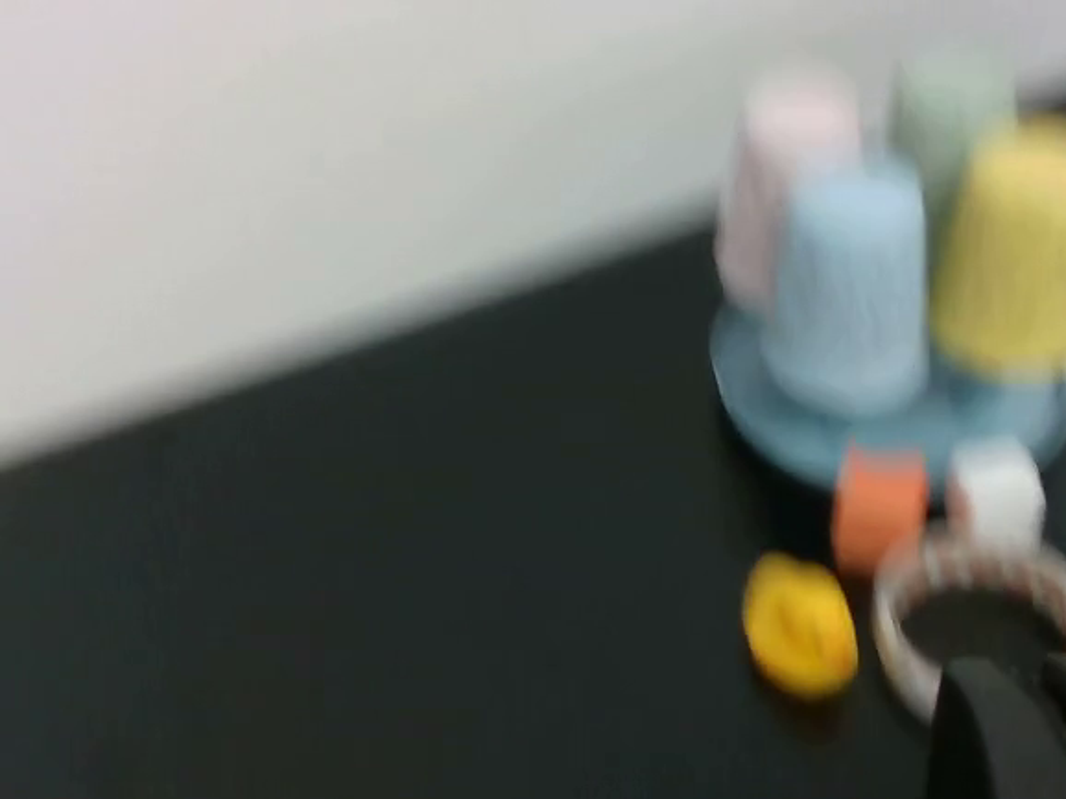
<question>If this photo were flipped left to right, would the yellow cup located at (x=1018, y=268) appear to the right or left of the light blue cup located at (x=845, y=351)?</question>
<answer>left</answer>
<question>Sweeping the gripper from the image's left edge toward its right edge, which object does it meet first, the light blue cup located at (x=845, y=351) or the yellow cup located at (x=1018, y=268)?</question>
<answer>the light blue cup</answer>
